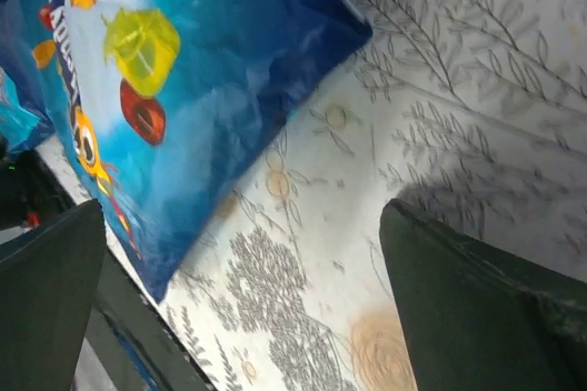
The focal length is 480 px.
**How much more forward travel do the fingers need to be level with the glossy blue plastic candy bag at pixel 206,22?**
about 1.9 inches

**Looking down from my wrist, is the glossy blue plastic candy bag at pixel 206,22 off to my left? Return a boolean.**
true

